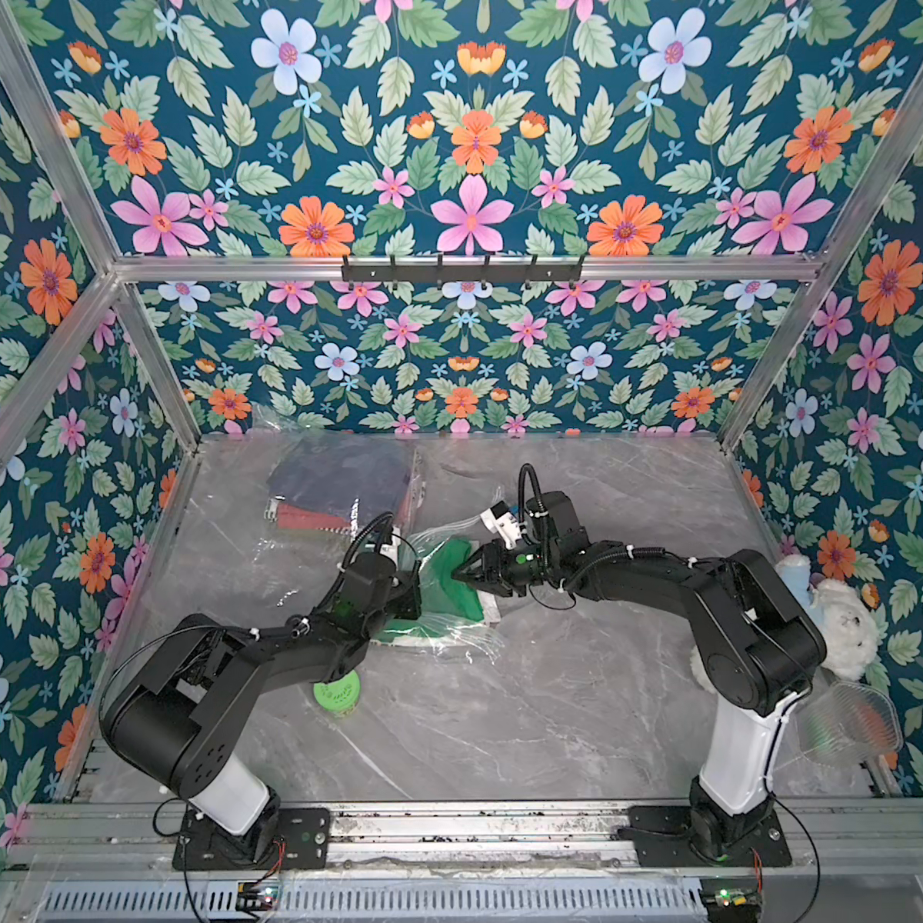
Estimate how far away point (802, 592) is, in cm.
88.0
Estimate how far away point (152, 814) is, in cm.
73.0
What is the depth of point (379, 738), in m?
0.84
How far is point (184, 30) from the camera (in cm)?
71.0
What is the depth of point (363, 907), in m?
0.70
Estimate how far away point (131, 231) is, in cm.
91.0
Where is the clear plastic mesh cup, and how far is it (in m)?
(846, 721), 0.875 m
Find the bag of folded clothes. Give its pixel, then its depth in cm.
(318, 481), 101.9 cm
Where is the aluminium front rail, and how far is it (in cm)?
(61, 842), 76.2 cm
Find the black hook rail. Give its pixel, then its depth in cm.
(392, 272), 94.0 cm
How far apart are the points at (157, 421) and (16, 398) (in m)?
0.41
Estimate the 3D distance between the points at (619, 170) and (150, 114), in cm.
67.6
